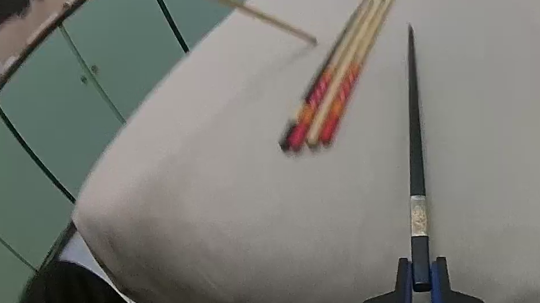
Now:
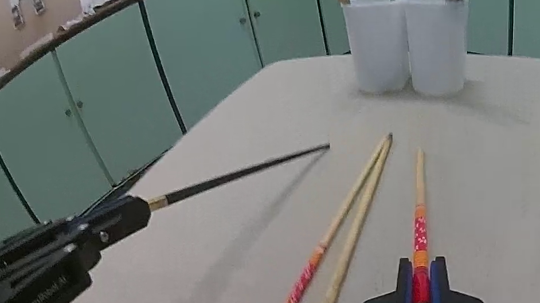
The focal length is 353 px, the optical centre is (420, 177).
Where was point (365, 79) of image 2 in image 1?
out of view
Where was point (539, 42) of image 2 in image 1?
out of view
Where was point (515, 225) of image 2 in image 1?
[511, 36]
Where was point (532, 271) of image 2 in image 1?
[530, 63]
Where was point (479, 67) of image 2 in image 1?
out of view
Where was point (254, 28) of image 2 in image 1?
out of view
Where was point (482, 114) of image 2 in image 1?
out of view
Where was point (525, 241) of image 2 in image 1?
[522, 45]
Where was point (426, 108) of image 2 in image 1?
out of view
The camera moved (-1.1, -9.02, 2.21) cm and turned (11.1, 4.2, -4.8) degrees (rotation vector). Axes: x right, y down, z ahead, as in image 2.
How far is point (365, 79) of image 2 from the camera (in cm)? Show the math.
Match in image 1: out of view, so can't triangulate
Estimated depth: about 44.4 cm
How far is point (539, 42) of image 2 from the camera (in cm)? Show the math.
Match in image 1: out of view, so can't triangulate
Estimated depth: about 159.2 cm
